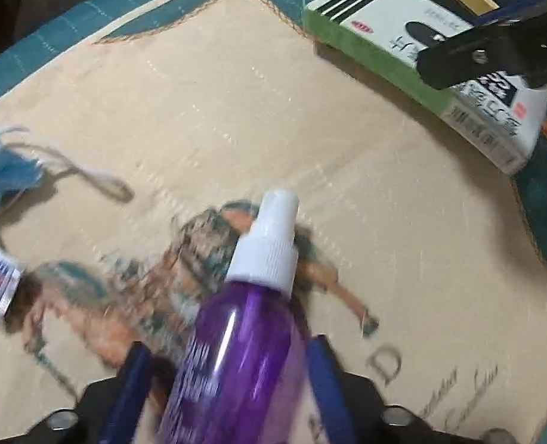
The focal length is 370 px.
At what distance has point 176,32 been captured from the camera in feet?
0.581

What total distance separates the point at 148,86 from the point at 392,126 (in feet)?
0.388

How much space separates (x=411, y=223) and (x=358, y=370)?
6.5cm

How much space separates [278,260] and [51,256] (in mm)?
92

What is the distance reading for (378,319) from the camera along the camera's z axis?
132 mm

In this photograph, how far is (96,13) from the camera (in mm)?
174

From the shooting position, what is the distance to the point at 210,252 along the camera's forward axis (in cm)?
13.6

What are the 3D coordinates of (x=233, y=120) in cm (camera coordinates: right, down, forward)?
(-1.7, -4.6, 16.0)

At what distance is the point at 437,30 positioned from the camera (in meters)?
0.124

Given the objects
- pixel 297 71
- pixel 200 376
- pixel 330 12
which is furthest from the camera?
pixel 297 71

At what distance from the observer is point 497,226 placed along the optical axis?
0.150 meters

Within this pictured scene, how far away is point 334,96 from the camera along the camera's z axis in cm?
17.1

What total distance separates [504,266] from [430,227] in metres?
0.042

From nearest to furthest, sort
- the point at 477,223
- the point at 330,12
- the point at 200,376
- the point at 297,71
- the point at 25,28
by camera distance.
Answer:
the point at 200,376, the point at 330,12, the point at 477,223, the point at 297,71, the point at 25,28

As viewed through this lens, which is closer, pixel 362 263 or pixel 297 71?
pixel 362 263

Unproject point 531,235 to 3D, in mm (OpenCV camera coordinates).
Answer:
(129, 3, 149)

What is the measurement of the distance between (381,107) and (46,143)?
0.161 meters

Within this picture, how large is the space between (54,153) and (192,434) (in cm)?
13.3

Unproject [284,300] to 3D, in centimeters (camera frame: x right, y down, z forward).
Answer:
(0.4, 2.5, 11.5)

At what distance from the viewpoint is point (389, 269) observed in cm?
14.0

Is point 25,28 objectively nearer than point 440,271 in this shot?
No

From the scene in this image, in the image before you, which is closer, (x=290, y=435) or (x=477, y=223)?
(x=290, y=435)

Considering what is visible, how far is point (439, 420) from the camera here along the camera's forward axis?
117 mm
